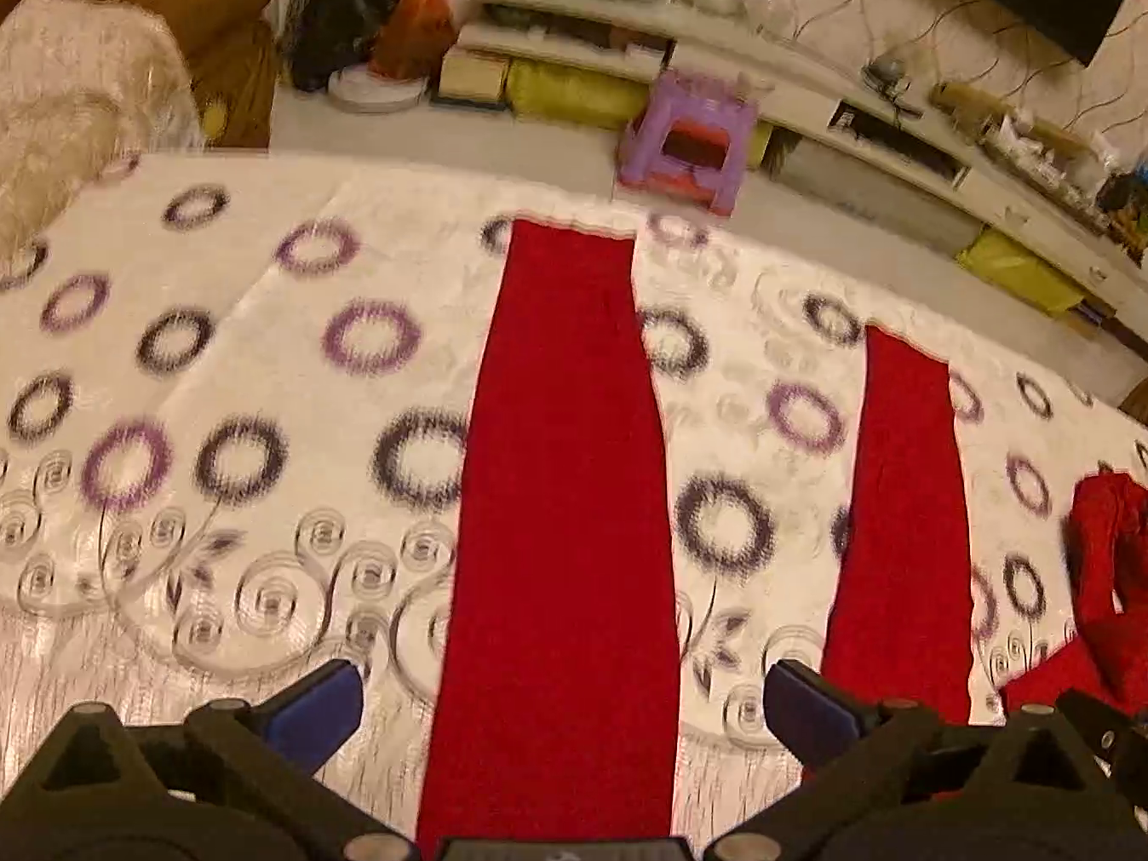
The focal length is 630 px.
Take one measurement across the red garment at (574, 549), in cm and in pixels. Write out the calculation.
Real size ≈ 12.0 cm
Opposite edges: (459, 535), (671, 562)
Size in the image = √((671 - 459)² + (562 - 535)²) = 214 px
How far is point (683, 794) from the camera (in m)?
0.292
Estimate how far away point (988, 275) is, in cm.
165.9
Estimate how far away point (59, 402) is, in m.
0.321
